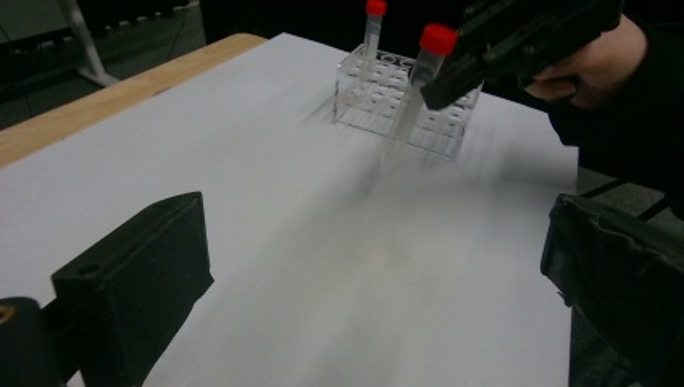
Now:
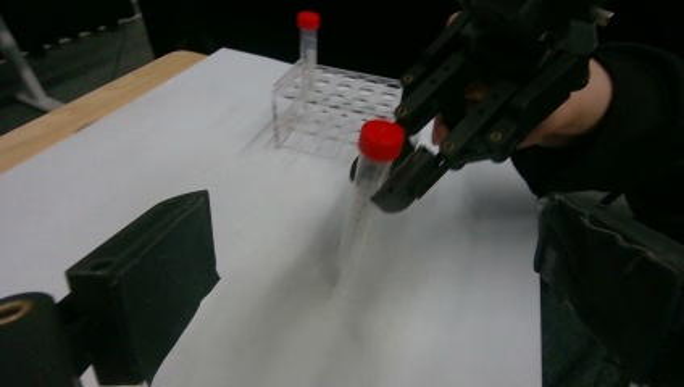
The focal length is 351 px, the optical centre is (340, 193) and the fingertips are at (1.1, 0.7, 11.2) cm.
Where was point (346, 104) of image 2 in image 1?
[403, 85]
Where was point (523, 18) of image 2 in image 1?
out of view
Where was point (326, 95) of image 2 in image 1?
[386, 77]
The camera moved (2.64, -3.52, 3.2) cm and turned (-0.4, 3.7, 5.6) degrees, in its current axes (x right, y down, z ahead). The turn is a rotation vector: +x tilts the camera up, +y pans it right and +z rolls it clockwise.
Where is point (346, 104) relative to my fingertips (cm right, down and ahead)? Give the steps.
In image 1: (403, 85)
Lens distortion: small
With the camera's turn undone = (403, 85) rotated by (0.4, -3.7, -5.6) degrees = (369, 79)
Parallax in y = 79 - 104 = -25 px
Pixels from centre = 79 - 193 = -114 px
Depth = (focal length × move down - pixels from centre × move ahead) / parallax = (351 × (-3.52) - (-114) × 3.2) / (-25) = (-1235.52 - (-364.8)) / (-25) = -870.72 / (-25) = 34.8 cm
Right of the camera ≈ 0.5 cm
Down from the camera ≈ -8.9 cm
From the fingertips = (right, down, depth) - fingertips = (0.5, -8.9, 34.8) - (1.1, 0.7, 11.2) = (-0.6, -9.6, 23.6) cm
Would the fingertips close on that exact spot? no
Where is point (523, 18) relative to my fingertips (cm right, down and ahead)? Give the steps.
In image 1: out of view, so can't triangulate
Estimated depth ≈ 14.8 cm
Right of the camera = (x - centre x) × depth / focal length = (523 - 340) × 14.8 / 351 = 7.7 cm
Down from the camera = (y - centre y) × depth / focal length = (18 - 193) × 14.8 / 351 = -7.4 cm
From the fingertips = (right, down, depth) - fingertips = (7.7, -7.4, 14.8) - (1.1, 0.7, 11.2) = (6.6, -8.1, 3.6) cm
Would the fingertips close on that exact spot? no
